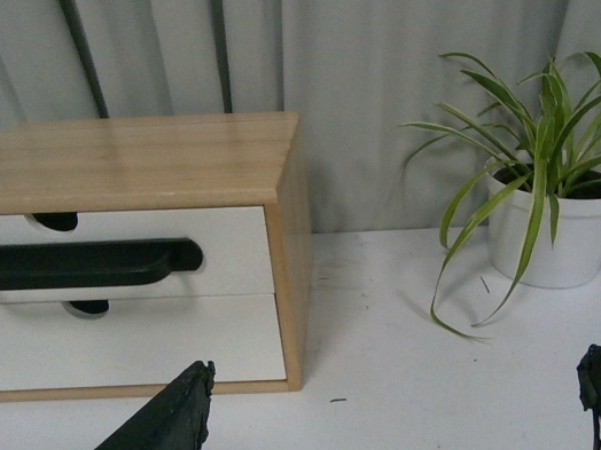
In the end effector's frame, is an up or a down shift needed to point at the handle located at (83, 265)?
Down

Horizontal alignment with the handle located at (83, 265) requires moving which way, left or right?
Left

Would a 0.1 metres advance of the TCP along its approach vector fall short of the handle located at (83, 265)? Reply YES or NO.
YES

